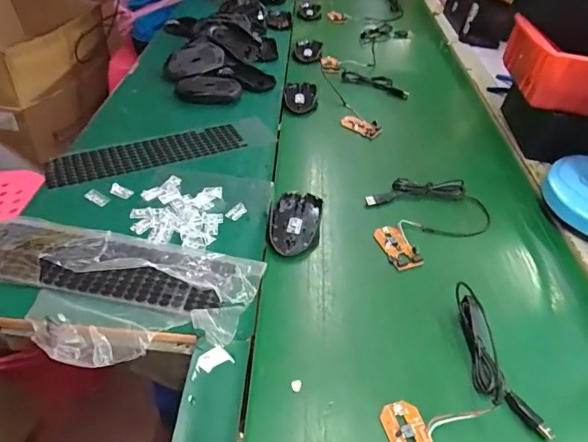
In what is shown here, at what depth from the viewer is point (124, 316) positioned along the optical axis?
0.424 m

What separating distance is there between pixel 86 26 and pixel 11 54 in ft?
1.389

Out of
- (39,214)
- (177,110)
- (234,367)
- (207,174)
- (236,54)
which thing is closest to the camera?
(234,367)

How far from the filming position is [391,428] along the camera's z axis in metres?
0.372

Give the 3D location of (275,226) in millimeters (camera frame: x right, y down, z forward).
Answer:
(-23, 7, 542)

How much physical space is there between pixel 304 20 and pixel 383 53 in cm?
23.7

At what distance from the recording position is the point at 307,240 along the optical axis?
1.741 feet

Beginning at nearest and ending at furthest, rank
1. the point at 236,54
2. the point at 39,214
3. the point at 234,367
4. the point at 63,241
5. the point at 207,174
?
the point at 234,367 → the point at 63,241 → the point at 39,214 → the point at 207,174 → the point at 236,54

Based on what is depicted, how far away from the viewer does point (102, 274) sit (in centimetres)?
45.5

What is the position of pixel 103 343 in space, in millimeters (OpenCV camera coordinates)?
(-182, 117, 413)

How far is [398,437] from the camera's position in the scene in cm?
36.7

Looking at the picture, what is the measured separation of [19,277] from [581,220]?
69.2 centimetres

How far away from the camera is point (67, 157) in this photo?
616mm

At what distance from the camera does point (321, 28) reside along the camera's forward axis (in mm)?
1188

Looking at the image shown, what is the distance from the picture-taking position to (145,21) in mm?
1455

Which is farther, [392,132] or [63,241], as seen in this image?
[392,132]

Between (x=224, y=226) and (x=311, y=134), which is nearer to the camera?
(x=224, y=226)

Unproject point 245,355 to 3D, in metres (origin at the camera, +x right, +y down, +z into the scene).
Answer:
(-0.046, 0.127, 0.411)

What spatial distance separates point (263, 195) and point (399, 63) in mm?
809

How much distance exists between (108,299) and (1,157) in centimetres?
101.5

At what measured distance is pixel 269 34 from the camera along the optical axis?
1033mm

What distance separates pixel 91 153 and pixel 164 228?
8.08 inches

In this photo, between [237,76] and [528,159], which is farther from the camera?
[237,76]
